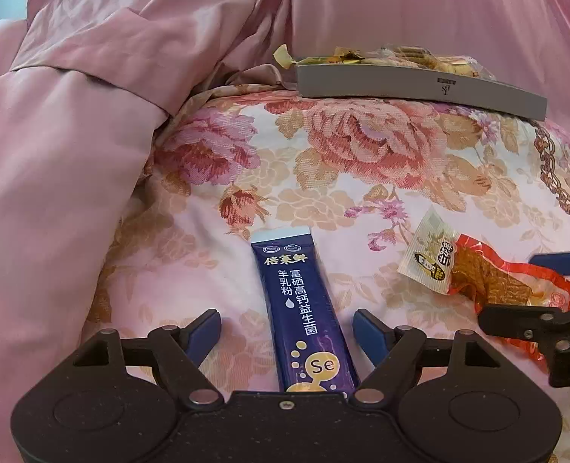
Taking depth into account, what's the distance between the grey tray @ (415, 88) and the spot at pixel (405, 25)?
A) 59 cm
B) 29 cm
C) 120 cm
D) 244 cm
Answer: B
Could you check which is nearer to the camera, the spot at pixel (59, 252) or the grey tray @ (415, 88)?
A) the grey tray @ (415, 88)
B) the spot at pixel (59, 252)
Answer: B
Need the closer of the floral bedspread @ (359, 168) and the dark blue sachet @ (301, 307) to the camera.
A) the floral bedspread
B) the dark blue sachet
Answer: B
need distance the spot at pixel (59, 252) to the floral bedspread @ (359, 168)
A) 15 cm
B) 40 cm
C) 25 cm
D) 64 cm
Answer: C
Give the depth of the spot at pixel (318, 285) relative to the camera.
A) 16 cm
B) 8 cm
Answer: A
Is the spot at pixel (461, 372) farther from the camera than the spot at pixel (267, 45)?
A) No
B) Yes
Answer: A
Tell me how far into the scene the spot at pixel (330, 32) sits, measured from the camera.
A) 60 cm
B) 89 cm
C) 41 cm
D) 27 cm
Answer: C
